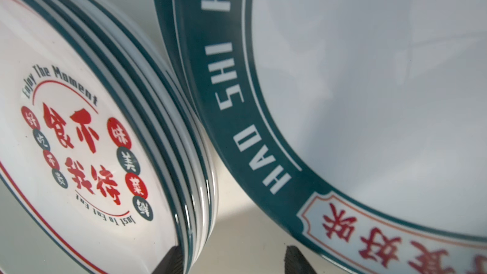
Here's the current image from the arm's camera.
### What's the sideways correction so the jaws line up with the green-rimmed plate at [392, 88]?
Right by 2.2 in

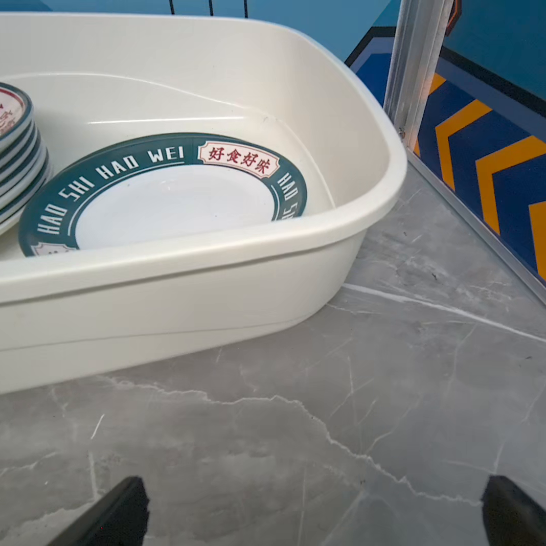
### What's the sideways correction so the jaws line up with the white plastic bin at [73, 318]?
Left by 3.5 in

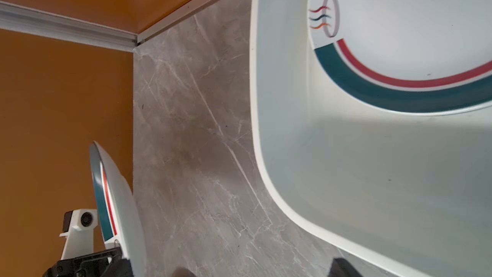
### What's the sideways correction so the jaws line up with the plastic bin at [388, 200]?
Right by 5.9 in

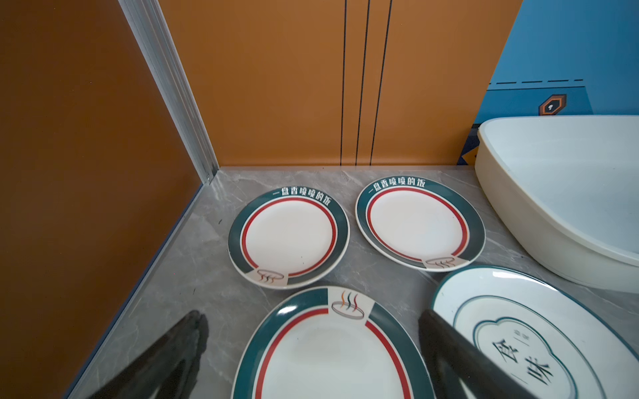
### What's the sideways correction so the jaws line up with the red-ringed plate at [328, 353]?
Right by 0.9 in

